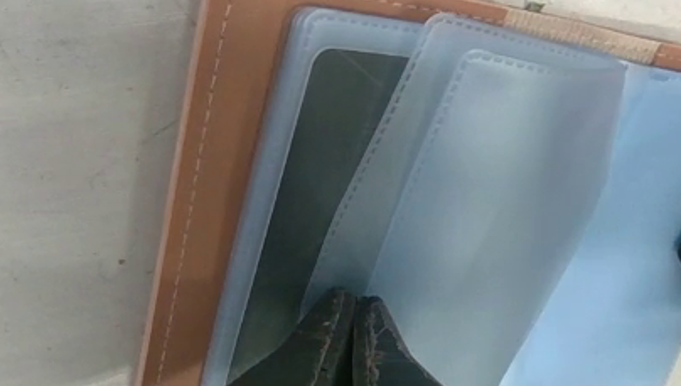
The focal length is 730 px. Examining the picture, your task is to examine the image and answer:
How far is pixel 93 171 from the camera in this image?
0.411 feet

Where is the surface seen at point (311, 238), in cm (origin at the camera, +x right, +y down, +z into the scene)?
(-0.6, 0.9, 14.2)

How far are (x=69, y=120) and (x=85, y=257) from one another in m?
0.026

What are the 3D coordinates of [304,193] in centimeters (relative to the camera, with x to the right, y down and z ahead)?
(-0.7, 0.0, 13.6)

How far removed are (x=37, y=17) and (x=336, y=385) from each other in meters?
0.069

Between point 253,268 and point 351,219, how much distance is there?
0.021 meters

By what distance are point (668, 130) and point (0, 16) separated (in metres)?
0.139

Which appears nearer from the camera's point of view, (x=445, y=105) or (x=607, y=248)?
(x=445, y=105)

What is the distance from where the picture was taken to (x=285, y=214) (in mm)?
138

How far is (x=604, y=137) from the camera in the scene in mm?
160

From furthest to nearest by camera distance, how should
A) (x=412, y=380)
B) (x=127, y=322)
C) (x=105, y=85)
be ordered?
(x=127, y=322) → (x=105, y=85) → (x=412, y=380)

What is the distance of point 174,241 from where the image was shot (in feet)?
0.443

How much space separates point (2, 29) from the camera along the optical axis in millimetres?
109

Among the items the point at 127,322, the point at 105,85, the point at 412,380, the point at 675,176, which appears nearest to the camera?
the point at 412,380

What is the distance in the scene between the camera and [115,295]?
139 millimetres

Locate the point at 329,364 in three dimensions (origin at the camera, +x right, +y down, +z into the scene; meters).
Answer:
(-0.001, 0.024, 0.101)

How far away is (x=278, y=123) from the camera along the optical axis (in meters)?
0.129

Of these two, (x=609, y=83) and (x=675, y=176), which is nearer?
(x=609, y=83)

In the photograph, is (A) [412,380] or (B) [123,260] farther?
(B) [123,260]

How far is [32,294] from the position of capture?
0.132m

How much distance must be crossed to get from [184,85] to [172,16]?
0.012 metres

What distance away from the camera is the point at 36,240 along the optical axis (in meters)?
0.127

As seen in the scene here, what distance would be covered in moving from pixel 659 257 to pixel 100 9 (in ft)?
0.484
